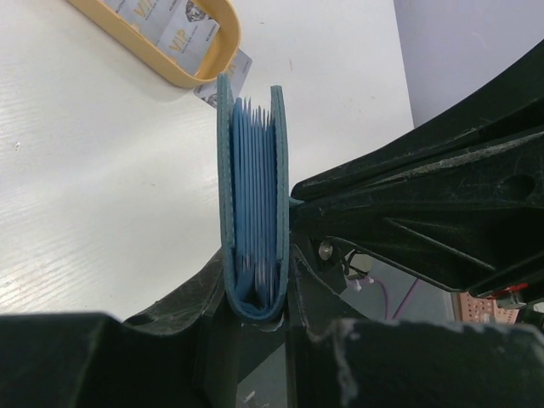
Check the photo: how much farther is the tray at (206, 71) than point (299, 197) (m)?
0.266 m farther.
what depth is point (86, 151) at
I need it in m.
The camera is 0.350 m from point (86, 151).
Camera-to-point (232, 363) range (m)?
It's roughly 0.093 m from the lens.
Work out which of point (39, 49) and point (402, 179) is closer to the camera.
It's point (402, 179).
Estimate depth: point (59, 189). I need it in m.
The camera is 0.337 m from point (59, 189).
